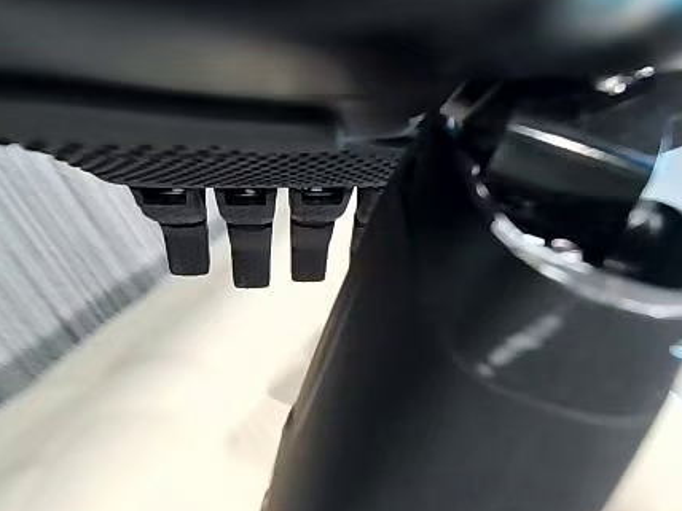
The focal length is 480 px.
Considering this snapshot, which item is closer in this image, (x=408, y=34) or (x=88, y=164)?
(x=408, y=34)

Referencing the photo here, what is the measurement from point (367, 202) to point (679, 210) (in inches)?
3.05

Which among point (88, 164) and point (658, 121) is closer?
point (658, 121)

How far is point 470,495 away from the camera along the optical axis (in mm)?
63

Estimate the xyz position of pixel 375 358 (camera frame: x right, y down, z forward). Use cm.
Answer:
(0.4, 1.4, 6.5)

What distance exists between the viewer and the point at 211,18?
0.049 m

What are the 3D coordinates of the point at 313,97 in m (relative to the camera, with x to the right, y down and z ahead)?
(-0.004, -0.020, 0.060)

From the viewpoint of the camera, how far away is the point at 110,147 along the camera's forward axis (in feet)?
0.238

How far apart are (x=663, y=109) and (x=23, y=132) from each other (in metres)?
0.082

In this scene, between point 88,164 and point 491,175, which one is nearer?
point 491,175

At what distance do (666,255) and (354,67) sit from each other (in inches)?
1.66

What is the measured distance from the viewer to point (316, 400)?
7.9cm

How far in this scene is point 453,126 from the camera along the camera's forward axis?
0.203 ft

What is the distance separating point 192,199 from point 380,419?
0.089 metres

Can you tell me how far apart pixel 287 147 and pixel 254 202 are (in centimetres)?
5.5

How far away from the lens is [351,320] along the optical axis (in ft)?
0.234

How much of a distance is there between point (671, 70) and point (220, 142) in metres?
0.058

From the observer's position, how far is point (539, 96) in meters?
0.057

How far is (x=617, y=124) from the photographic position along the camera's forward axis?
0.058 m

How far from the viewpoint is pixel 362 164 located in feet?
0.274

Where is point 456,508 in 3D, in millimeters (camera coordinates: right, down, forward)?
(14, 32, 64)
